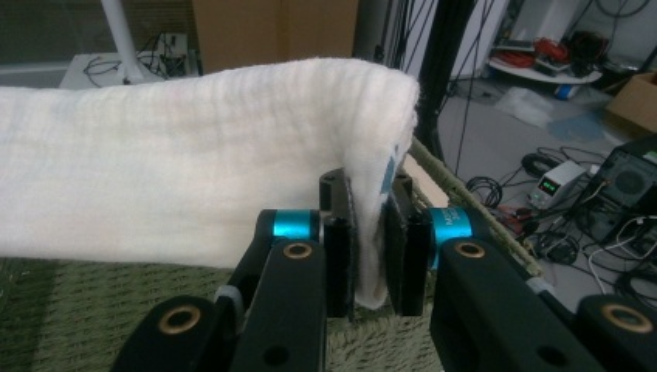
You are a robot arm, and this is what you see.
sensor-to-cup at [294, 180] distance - not in this picture
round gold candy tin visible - no
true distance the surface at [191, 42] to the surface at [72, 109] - 90in
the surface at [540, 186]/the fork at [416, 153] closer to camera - not in the image
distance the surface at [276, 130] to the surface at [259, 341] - 4in
